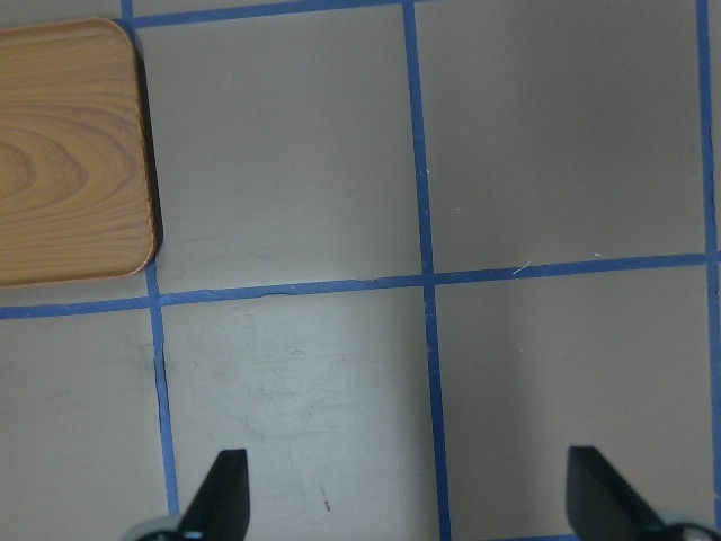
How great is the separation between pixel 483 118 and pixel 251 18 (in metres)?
0.217

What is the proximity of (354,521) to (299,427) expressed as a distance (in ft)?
0.322

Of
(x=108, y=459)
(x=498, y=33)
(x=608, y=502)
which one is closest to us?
(x=608, y=502)

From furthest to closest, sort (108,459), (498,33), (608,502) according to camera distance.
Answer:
(108,459)
(498,33)
(608,502)

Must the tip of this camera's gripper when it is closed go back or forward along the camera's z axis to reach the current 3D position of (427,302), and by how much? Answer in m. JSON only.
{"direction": "forward", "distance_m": 0.294}

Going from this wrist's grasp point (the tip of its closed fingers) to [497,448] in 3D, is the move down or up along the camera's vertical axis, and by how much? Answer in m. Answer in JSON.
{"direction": "down", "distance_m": 0.099}

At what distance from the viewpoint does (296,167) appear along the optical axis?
45.2 cm

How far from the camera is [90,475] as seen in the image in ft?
1.552

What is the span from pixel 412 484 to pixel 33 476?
1.138 feet

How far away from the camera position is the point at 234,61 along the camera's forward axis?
0.449 meters

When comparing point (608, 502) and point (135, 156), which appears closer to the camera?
point (608, 502)

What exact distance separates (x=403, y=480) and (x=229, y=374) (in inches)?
7.16

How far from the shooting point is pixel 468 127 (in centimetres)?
44.6

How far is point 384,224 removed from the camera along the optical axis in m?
0.452

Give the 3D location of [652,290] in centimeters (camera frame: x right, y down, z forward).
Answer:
(24.7, 1.8, 44.8)

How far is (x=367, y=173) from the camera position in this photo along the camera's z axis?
17.74 inches

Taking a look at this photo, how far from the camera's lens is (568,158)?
44.4 centimetres

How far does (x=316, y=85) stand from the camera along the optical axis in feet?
1.469

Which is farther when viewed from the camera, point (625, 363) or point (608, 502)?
point (625, 363)

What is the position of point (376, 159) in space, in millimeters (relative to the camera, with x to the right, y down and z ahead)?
(10, -95, 450)

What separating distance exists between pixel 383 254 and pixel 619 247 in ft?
0.662

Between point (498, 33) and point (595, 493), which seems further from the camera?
point (498, 33)

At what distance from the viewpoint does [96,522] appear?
47.5 cm

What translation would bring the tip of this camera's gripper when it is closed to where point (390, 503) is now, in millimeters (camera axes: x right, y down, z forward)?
(10, 150, 305)

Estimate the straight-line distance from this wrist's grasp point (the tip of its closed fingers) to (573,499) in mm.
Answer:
49

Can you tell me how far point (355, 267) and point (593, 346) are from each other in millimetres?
217

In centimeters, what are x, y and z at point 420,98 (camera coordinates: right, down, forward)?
(4.7, -14.6, 44.6)
